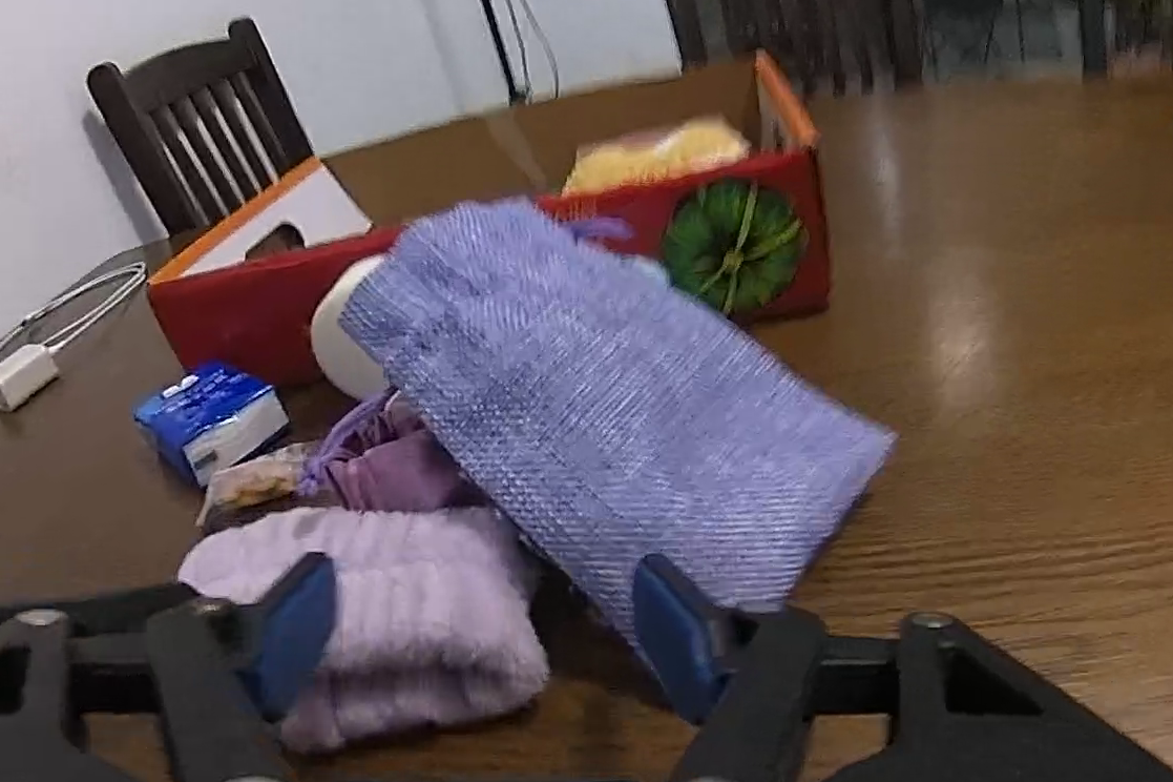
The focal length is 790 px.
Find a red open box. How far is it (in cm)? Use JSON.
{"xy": [247, 315], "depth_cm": 36.3}
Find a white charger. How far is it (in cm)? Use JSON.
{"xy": [22, 379], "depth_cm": 50.8}
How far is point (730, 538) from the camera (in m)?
0.179
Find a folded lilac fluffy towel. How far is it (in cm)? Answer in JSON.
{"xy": [400, 616], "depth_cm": 17.5}
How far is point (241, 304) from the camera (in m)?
0.360
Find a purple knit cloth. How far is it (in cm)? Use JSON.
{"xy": [588, 405], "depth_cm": 18.8}
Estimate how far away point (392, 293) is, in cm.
20.6
